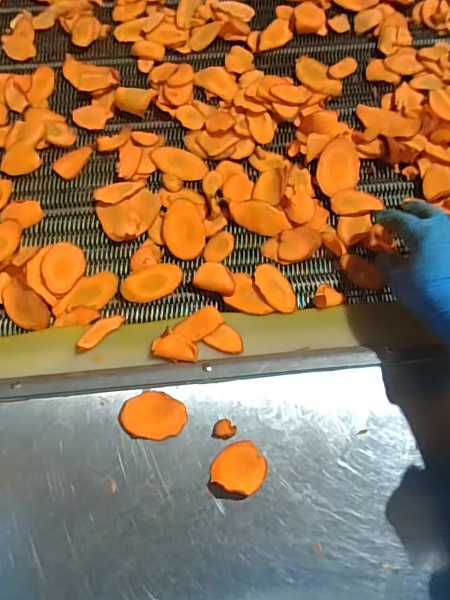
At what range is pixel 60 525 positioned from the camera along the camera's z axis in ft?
1.098

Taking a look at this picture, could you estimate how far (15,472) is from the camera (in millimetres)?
347

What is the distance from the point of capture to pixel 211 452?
35.4 centimetres

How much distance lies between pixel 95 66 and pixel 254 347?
1.435 feet

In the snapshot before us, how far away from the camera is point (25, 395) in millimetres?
371

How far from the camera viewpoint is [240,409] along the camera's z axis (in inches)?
14.46

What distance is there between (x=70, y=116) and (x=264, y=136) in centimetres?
24.0

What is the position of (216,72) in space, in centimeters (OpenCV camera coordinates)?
(-1.1, -29.8, 58.0)

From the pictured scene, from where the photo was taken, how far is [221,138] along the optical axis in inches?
20.88

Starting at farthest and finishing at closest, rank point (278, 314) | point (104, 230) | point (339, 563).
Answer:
point (104, 230) → point (278, 314) → point (339, 563)

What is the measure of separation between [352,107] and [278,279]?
0.265m

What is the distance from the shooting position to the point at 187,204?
0.494 m

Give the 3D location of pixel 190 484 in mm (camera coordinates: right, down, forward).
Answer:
(-27, 144, 345)

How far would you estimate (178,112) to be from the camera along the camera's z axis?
0.549 metres

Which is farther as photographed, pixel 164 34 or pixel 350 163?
pixel 164 34

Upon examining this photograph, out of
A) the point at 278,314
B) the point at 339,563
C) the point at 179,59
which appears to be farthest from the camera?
the point at 179,59

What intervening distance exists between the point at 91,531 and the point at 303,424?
0.600 ft

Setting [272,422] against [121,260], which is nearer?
[272,422]

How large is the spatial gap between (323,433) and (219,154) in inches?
13.24

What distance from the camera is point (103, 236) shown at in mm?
488

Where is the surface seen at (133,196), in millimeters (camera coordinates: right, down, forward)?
(-102, -116, 493)

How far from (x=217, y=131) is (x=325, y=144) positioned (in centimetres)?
12.9

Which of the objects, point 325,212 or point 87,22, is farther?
point 87,22
